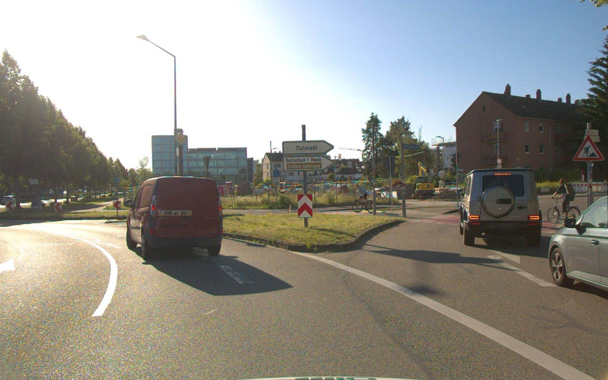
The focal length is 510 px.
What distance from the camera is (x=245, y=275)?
29.1ft

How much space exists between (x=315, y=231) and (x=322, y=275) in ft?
19.7

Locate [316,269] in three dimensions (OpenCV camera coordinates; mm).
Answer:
(140, 1436, 9362)

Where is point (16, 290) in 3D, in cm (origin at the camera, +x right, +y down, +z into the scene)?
(-441, 149, 772)

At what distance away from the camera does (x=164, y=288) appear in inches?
306

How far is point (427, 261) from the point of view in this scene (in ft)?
34.1

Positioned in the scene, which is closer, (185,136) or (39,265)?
(39,265)

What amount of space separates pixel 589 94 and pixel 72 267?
2896 inches

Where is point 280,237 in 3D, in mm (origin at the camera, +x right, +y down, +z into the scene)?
(-800, 1352, 14179)

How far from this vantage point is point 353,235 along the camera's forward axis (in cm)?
1429

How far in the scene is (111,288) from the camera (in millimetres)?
7687

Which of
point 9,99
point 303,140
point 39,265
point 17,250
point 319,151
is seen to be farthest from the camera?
point 9,99

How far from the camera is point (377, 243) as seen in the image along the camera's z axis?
45.0 ft

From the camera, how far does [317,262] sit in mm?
10335

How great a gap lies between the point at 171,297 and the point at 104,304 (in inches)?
33.6

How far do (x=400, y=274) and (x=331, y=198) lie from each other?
29685 millimetres

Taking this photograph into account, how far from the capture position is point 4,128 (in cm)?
4754

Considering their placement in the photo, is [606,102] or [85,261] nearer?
[85,261]

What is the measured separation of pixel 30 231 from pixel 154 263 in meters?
11.5

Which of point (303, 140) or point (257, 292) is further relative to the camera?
point (303, 140)

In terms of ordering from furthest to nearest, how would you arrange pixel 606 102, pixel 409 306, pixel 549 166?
pixel 549 166 > pixel 606 102 > pixel 409 306

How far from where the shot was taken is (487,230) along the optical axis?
13080mm

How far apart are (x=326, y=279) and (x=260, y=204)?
101 ft
